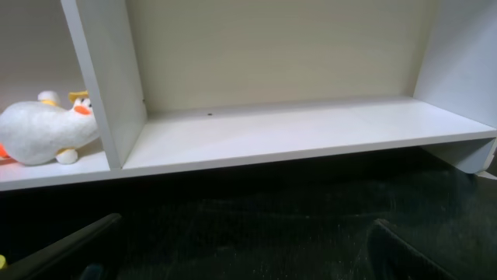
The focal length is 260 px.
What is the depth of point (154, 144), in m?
0.354
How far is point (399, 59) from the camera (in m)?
0.500
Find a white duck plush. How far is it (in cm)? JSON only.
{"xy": [45, 131], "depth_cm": 28.5}
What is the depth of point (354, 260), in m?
0.281
